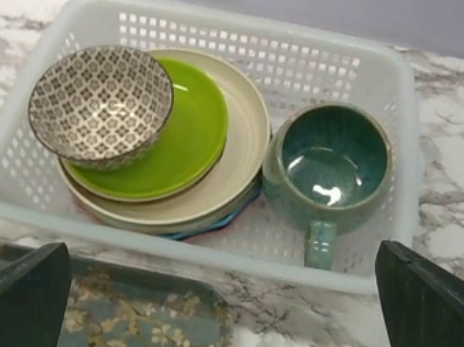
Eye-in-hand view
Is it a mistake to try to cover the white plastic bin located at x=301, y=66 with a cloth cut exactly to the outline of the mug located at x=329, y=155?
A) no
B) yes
B

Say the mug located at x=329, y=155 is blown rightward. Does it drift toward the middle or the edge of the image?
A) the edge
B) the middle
A

